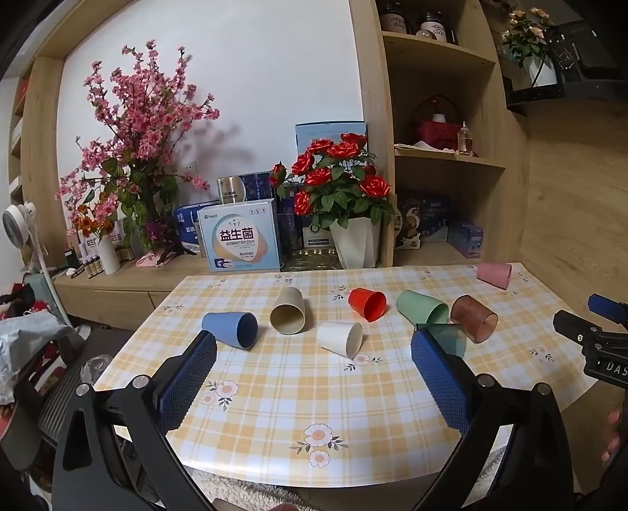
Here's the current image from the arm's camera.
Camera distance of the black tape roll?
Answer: I can't spot any black tape roll.
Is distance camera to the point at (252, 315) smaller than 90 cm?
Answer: Yes.
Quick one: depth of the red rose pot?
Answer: 67.7 cm.
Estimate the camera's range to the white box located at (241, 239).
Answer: The depth is 80.7 cm.
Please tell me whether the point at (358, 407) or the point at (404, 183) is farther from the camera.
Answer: The point at (404, 183) is further away.
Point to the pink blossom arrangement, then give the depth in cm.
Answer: (133, 149), 73.0 cm
